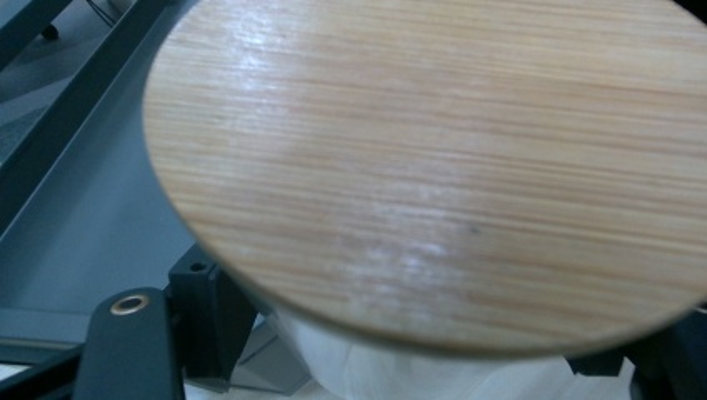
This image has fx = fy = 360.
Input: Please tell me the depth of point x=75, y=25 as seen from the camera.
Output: approximately 1.62 meters
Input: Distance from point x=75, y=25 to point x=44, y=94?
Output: approximately 0.44 meters
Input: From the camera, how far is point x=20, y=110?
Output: approximately 1.35 meters
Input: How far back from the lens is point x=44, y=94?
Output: approximately 1.40 meters
